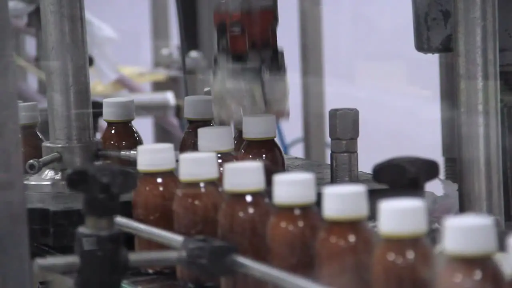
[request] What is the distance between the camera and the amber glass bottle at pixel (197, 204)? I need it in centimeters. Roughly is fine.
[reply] The camera is separated from the amber glass bottle at pixel (197, 204) by 71 cm.
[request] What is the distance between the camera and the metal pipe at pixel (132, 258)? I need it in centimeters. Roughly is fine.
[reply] The camera is separated from the metal pipe at pixel (132, 258) by 70 cm.
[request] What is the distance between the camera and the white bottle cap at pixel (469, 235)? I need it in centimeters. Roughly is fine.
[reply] The camera is separated from the white bottle cap at pixel (469, 235) by 57 cm.
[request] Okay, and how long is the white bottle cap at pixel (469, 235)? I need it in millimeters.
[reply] The object referred to as the white bottle cap at pixel (469, 235) is roughly 35 mm long.
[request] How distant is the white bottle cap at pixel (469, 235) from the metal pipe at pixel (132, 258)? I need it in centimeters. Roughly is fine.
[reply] A straight line from the metal pipe at pixel (132, 258) to the white bottle cap at pixel (469, 235) would be 24 cm long.
